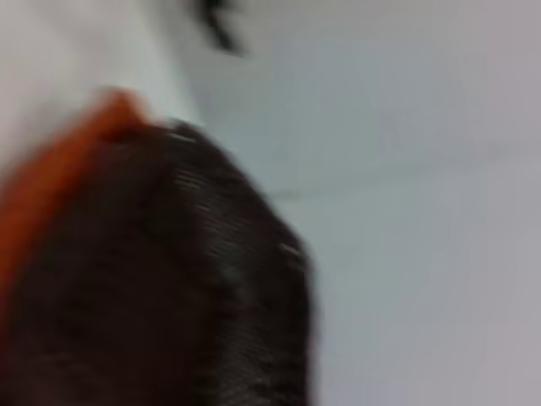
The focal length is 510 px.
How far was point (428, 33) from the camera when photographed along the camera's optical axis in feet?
2.608

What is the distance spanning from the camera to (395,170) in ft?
2.932

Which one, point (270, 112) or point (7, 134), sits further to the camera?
point (270, 112)

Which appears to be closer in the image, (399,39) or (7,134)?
(7,134)

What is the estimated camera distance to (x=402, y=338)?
3.156 ft

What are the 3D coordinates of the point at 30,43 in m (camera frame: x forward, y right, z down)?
(0.481, -0.229, -0.150)

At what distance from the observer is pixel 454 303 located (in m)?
0.940

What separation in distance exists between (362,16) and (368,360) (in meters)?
0.615

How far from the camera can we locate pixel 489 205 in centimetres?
89.3

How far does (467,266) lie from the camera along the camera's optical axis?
3.039 feet

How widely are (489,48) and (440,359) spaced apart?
55.1 centimetres

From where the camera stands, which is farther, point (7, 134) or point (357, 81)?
point (357, 81)

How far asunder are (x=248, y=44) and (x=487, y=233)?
52.5 cm

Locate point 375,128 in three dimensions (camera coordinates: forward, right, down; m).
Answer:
(0.870, 0.169, -0.129)

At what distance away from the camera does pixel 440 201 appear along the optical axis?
902 millimetres

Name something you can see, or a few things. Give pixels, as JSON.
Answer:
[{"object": "brown basket", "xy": [170, 288]}, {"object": "orange basket", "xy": [51, 187]}]

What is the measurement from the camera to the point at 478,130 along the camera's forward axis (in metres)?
0.846

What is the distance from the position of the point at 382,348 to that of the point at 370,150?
14.74 inches
